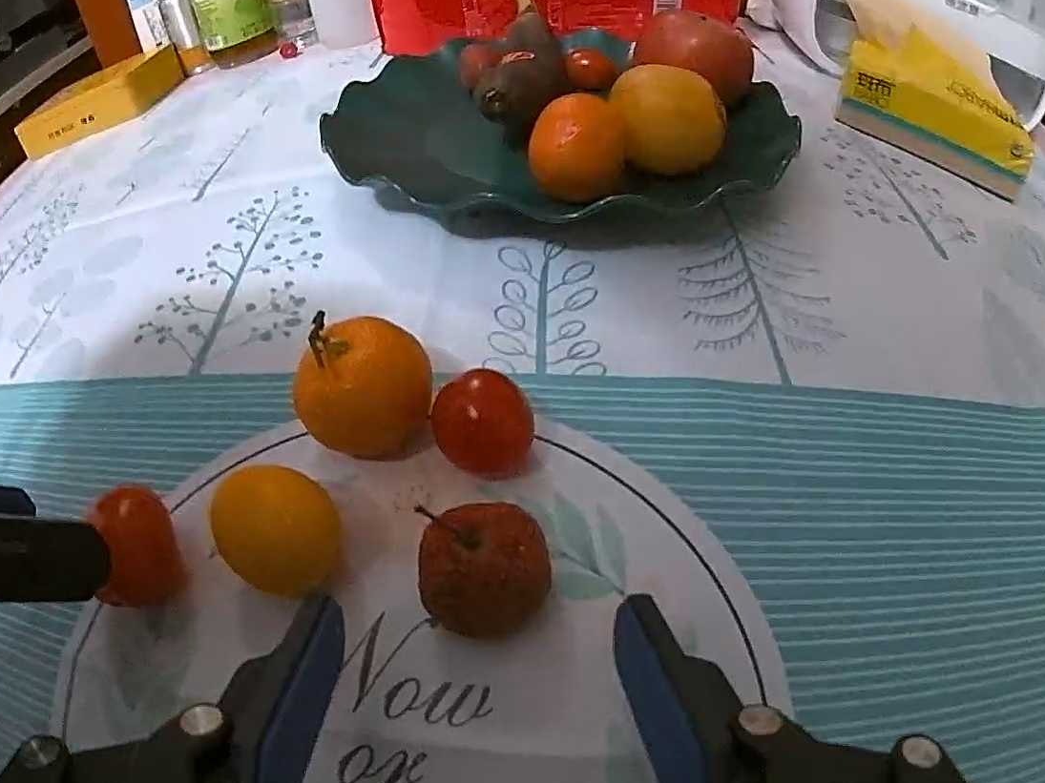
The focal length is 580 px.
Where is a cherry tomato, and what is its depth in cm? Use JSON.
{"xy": [484, 422], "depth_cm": 14.7}
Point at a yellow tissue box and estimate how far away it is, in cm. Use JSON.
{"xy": [129, 87], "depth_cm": 39.6}
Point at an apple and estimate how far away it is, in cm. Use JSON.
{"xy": [701, 44], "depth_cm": 22.3}
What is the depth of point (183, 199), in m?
0.285
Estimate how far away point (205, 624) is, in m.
0.145
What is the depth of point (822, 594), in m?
0.131
